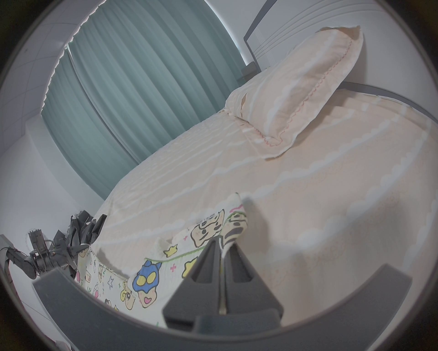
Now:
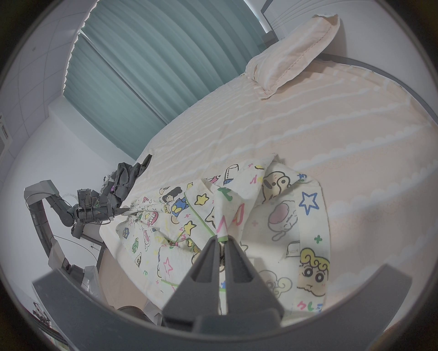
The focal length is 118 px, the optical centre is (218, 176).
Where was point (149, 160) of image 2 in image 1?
[102, 222]
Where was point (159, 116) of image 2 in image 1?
[130, 153]
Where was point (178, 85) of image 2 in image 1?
[152, 121]
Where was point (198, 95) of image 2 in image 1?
[173, 134]
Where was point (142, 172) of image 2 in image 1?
[93, 238]
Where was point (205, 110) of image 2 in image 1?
[172, 159]
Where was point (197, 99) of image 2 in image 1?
[170, 139]
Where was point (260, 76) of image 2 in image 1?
[255, 112]
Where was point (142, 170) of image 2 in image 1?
[93, 236]
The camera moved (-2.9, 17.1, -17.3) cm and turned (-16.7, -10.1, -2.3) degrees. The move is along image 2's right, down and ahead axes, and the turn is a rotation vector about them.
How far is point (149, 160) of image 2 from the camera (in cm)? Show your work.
In image 1: (102, 222)
Lens distortion: too large to triangulate
Depth by eye ≈ 72.2 cm
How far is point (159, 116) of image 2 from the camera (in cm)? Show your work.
In image 1: (130, 153)
Lens distortion: too large to triangulate
Depth by eye ≈ 159.3 cm
